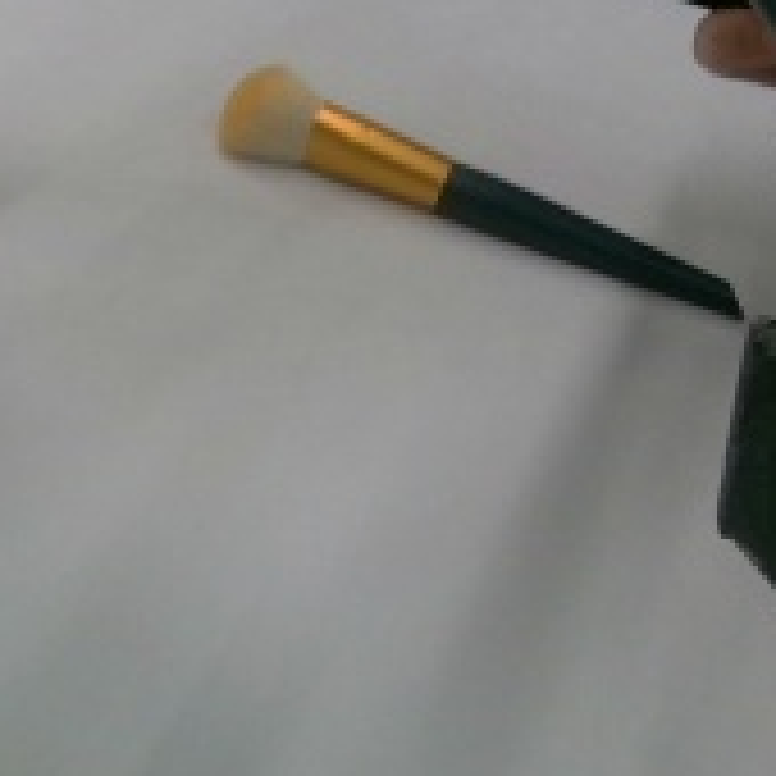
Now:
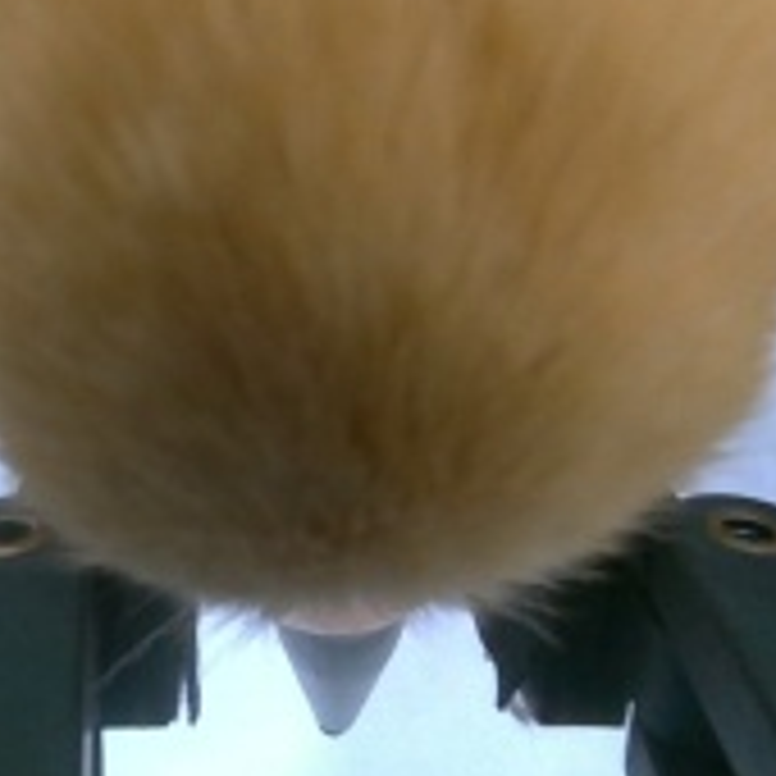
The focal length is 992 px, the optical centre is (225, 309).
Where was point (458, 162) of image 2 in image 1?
out of view
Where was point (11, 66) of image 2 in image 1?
out of view
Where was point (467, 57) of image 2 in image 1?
out of view
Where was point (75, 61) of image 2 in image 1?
out of view
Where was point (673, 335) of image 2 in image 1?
out of view
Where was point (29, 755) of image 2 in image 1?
on the gripper
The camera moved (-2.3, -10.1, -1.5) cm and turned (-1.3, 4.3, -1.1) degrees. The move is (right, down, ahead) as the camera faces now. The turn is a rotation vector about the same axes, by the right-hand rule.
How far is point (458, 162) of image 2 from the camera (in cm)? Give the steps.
Match in image 1: out of view, so can't triangulate
Estimated depth ~ 4.7 cm
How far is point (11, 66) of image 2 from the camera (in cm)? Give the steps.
Match in image 1: out of view, so can't triangulate
Estimated depth ~ 4.9 cm
